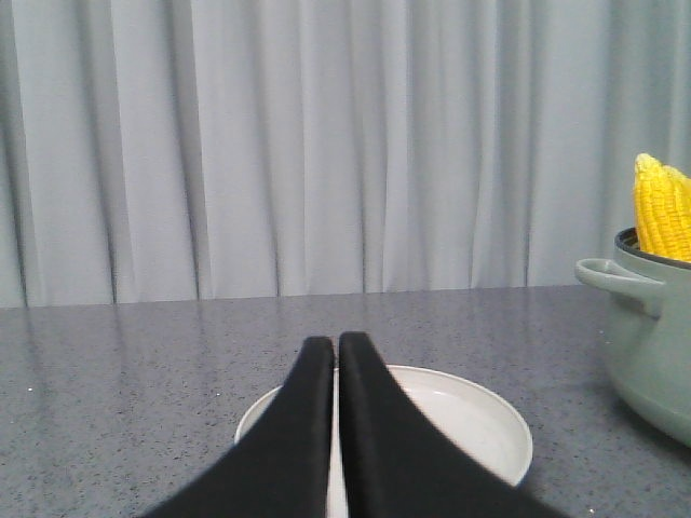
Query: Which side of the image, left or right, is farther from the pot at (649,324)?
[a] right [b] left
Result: [b] left
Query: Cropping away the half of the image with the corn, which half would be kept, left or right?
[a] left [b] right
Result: [a] left
